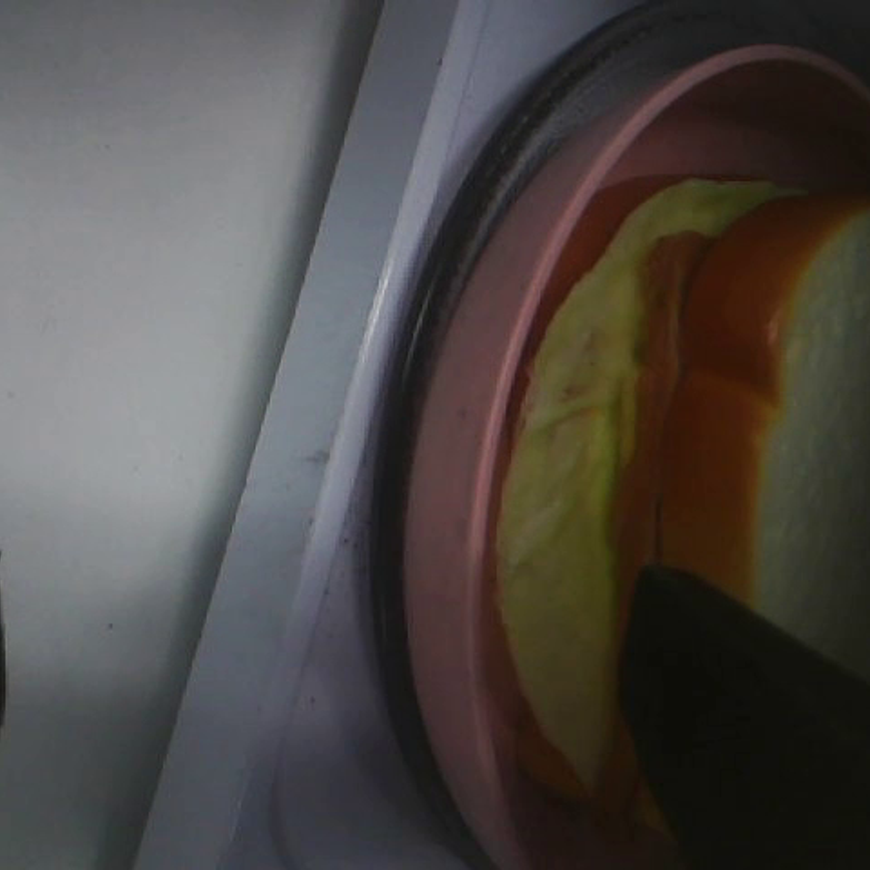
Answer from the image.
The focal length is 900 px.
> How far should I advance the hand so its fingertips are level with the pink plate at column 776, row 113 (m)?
0.129 m
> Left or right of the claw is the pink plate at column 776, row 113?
Right
